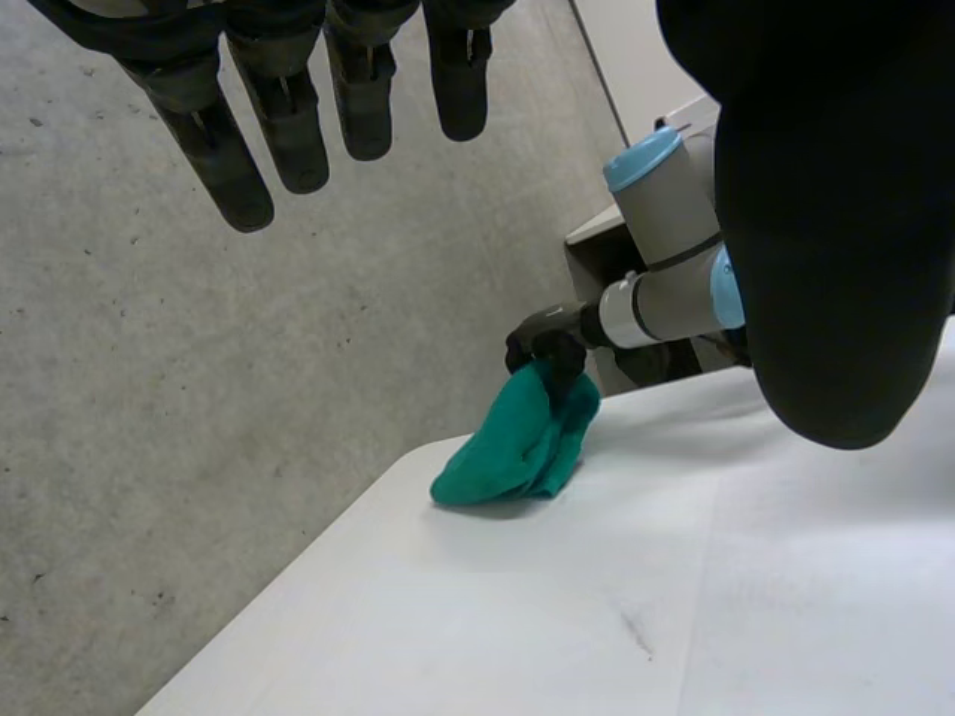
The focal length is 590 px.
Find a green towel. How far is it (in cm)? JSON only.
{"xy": [523, 454], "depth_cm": 60.8}
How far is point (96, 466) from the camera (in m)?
0.607
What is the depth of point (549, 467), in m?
0.614
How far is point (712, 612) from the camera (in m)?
0.365
